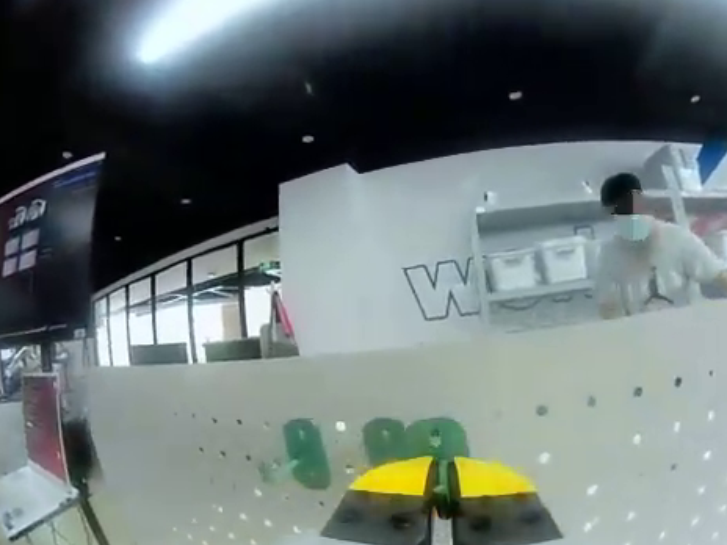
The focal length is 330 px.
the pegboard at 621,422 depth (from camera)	0.11 m.
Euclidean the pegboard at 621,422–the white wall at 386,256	2.70 m.
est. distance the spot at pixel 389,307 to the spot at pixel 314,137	1.54 m.
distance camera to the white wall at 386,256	2.80 m.
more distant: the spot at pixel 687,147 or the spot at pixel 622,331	The spot at pixel 687,147.
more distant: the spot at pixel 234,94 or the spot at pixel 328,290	The spot at pixel 328,290.
